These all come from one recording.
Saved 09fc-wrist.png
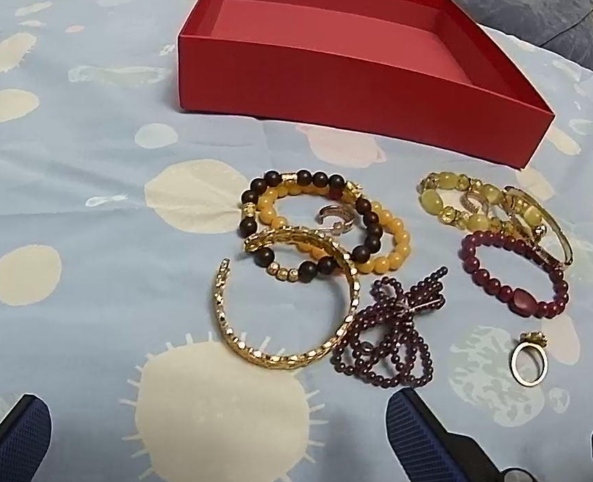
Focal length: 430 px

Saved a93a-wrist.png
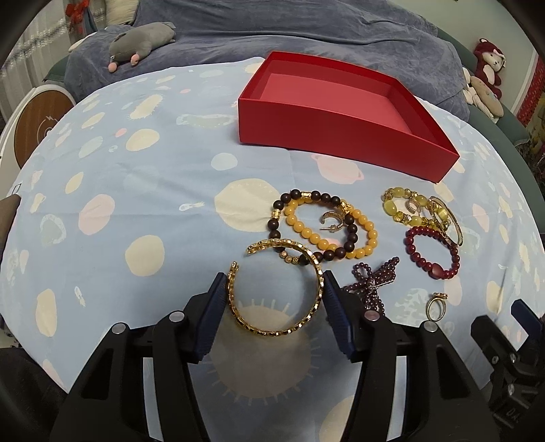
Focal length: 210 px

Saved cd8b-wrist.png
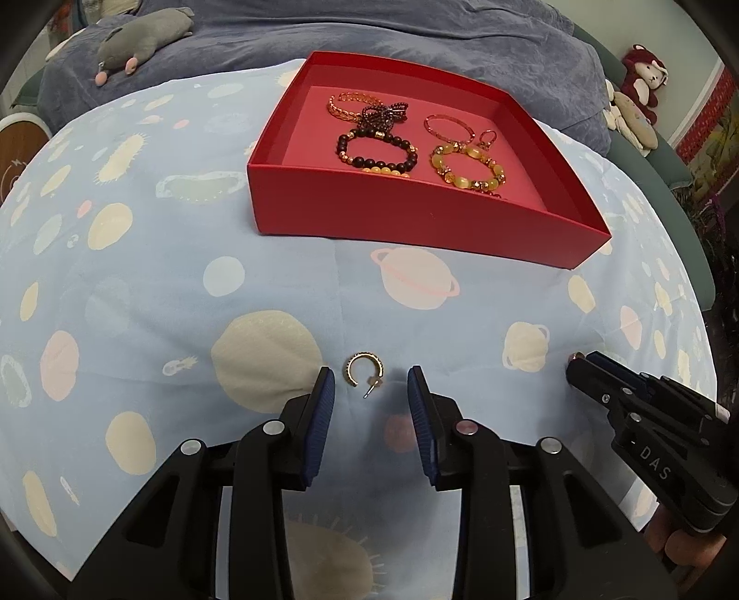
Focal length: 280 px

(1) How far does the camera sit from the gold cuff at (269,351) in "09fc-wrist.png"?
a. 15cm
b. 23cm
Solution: a
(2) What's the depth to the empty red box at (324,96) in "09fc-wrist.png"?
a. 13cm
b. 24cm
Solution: b
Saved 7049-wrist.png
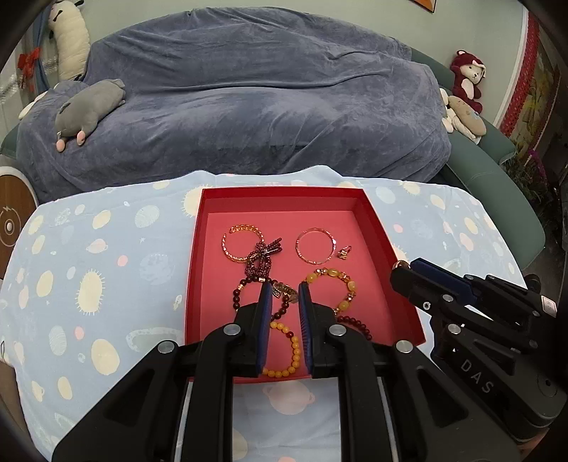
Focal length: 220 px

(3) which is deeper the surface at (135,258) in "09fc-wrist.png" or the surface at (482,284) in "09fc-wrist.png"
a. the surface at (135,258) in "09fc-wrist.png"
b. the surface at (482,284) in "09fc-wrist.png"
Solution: b
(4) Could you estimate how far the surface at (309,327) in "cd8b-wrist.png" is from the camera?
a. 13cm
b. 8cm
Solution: a
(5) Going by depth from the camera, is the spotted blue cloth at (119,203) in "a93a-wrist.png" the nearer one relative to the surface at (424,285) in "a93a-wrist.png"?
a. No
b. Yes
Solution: a
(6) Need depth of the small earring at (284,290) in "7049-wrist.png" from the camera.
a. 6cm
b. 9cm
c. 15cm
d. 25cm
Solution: d
